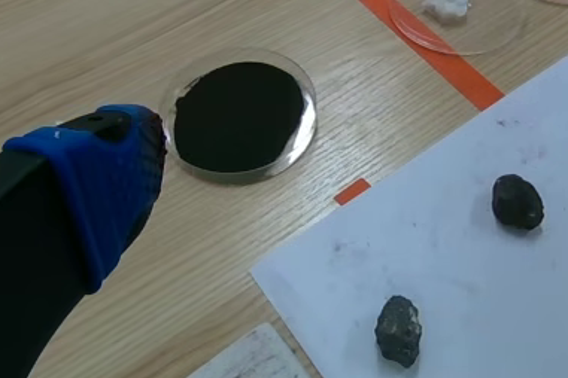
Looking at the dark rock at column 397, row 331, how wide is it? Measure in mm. about 19 mm
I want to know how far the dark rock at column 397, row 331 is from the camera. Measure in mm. about 250 mm
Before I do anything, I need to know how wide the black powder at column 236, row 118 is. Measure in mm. about 71 mm
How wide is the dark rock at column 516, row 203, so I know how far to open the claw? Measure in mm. about 24 mm
